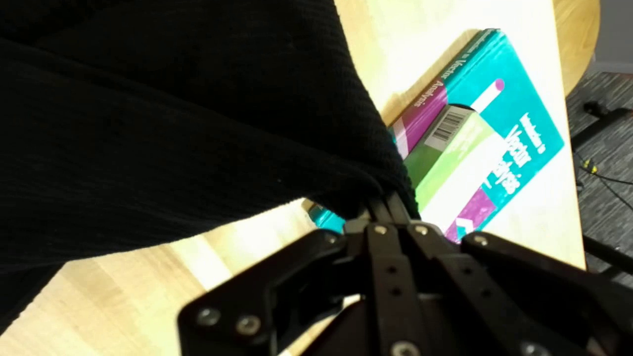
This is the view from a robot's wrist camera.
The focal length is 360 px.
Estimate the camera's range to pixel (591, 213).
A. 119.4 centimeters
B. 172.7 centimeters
B. 172.7 centimeters
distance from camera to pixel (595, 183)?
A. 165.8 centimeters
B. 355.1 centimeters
A. 165.8 centimeters
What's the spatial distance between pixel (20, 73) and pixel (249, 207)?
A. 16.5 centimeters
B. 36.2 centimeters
A. 16.5 centimeters
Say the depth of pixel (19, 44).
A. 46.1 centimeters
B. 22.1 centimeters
B. 22.1 centimeters
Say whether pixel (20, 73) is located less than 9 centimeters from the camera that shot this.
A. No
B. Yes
A. No
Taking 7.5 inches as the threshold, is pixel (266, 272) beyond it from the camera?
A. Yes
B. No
B. No
